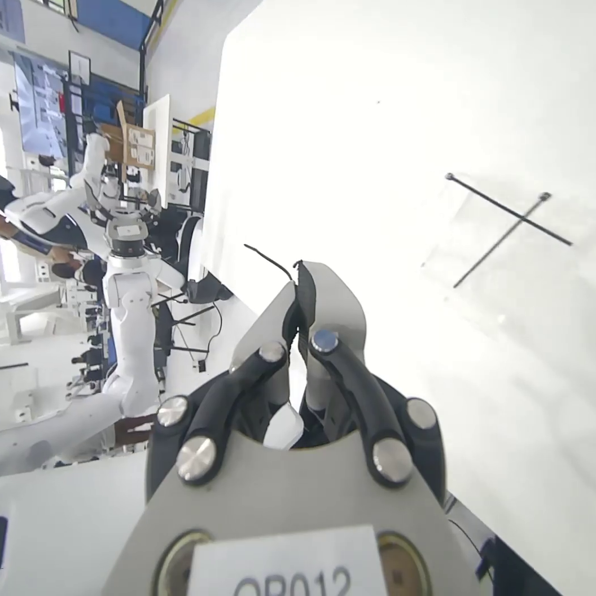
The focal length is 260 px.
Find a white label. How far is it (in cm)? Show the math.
Pixel: (337, 561)
Endpoints: (192, 560), (379, 560)
Span in pixels = 379 - 192 = 187 px
True span ≈ 3.2 cm
Depth = focal length * true span / span in pixels = 260 * 3.2 / 187 = 4.4 cm
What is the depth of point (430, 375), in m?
0.256
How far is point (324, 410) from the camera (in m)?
0.088
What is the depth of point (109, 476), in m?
0.394
